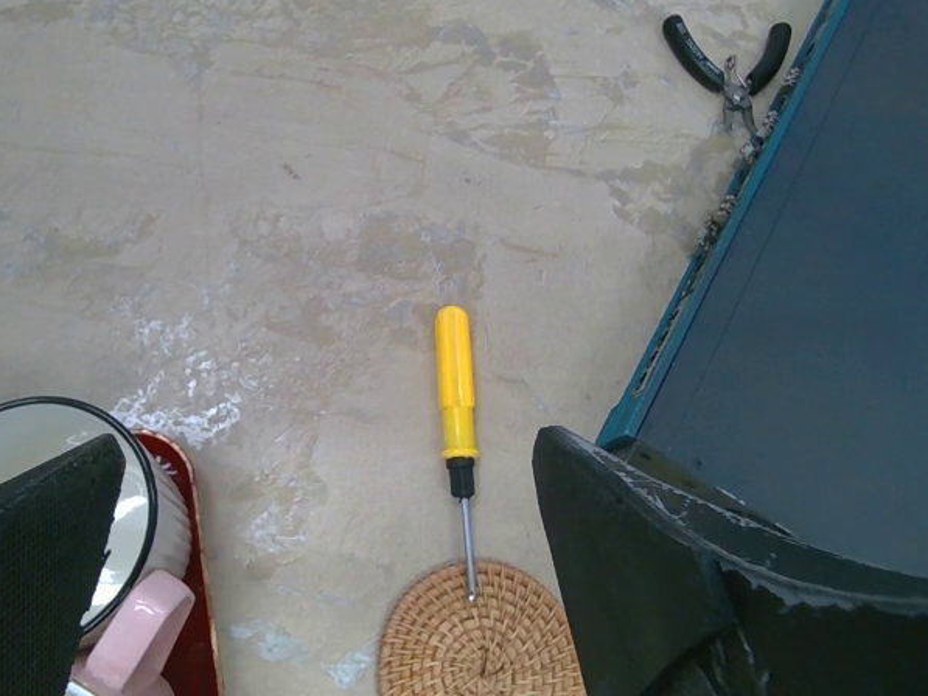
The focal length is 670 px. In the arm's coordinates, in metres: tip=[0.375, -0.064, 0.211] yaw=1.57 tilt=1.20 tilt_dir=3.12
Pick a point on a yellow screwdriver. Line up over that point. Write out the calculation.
Yellow screwdriver: at (460, 454)
Where the gripper would land: (330, 524)
Offset right in the image ≈ 0.063 m
Offset up in the image ≈ 0.032 m
Image right, in the arm's axes = (cos(yaw), sin(yaw)) = (cos(1.57), sin(1.57)) = (0.001, 1.000)
Image up, in the arm's axes = (-sin(yaw), cos(yaw)) = (-1.000, 0.001)
Move = offset right × image right + offset up × image up = 0.063 × (0.001, 1.000) + 0.032 × (-1.000, 0.001) = (-0.032, 0.063) m
Goal = tip + move = (0.375, -0.064) + (-0.032, 0.063) = (0.343, -0.001) m
Length of the move = √((-0.032)² + 0.063²) = 0.071 m
Lined up to begin with (within 0.02 m)? 0.071 ≥ 0.02, so no
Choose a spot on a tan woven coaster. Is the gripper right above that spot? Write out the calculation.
Tan woven coaster: at (487, 648)
Where the gripper would land: (330, 524)
Offset right in the image ≈ 0.074 m
Offset up in the image ≈ -0.056 m
Image right, in the arm's axes = (cos(yaw), sin(yaw)) = (cos(1.57), sin(1.57)) = (0.001, 1.000)
Image up, in the arm's axes = (-sin(yaw), cos(yaw)) = (-1.000, 0.001)
Move = offset right × image right + offset up × image up = 0.074 × (0.001, 1.000) + (-0.056) × (-1.000, 0.001) = (0.056, 0.074) m
Goal = tip + move = (0.375, -0.064) + (0.056, 0.074) = (0.431, 0.010) m
Length of the move = √(0.056² + 0.074²) = 0.093 m
Lined up (within 0.02 m)? 0.093 ≥ 0.02, so no
